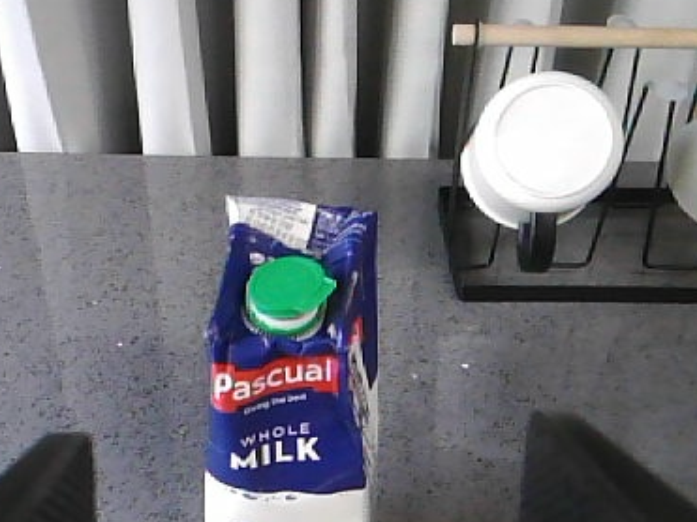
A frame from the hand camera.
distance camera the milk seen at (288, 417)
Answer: It's about 36.4cm away.
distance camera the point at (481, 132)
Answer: It's about 56.7cm away.
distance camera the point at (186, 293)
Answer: It's about 64.6cm away.
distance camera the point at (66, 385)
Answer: It's about 57.2cm away.
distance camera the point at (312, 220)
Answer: It's about 38.0cm away.
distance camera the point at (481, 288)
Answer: It's about 64.8cm away.
